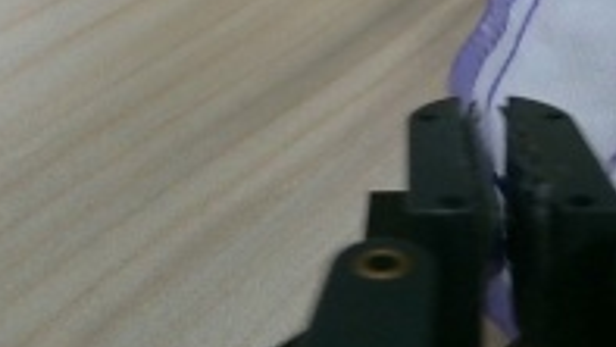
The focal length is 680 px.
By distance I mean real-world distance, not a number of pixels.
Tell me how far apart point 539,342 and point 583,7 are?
0.299ft

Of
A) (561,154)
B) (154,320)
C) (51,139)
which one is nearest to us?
(561,154)

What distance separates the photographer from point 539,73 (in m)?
0.138

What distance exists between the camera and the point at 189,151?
149mm

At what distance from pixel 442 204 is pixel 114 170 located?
0.288ft

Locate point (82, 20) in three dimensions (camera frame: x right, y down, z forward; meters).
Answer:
(-0.052, -0.036, 0.168)

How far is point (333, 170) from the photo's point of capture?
14.5 centimetres

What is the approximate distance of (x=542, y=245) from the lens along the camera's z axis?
7.5 centimetres

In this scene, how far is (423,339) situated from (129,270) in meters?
0.087

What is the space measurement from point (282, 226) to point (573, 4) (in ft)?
0.261

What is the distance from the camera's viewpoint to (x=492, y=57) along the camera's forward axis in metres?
0.145

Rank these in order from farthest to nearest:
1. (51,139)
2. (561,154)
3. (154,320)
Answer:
(51,139) → (154,320) → (561,154)

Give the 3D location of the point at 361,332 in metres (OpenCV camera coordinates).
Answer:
(0.005, 0.014, 0.063)

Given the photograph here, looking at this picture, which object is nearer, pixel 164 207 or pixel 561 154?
pixel 561 154

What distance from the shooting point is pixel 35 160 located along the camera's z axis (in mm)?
150

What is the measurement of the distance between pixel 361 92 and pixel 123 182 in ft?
0.174

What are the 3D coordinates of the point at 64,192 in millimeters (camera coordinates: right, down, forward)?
(-47, 3, 146)

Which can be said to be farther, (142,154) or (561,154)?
(142,154)

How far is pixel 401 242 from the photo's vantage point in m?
0.075

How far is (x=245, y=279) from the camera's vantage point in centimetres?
13.5

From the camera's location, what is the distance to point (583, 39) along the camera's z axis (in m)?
0.137

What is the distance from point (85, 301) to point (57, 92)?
0.049m

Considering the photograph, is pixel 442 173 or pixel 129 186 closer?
pixel 442 173
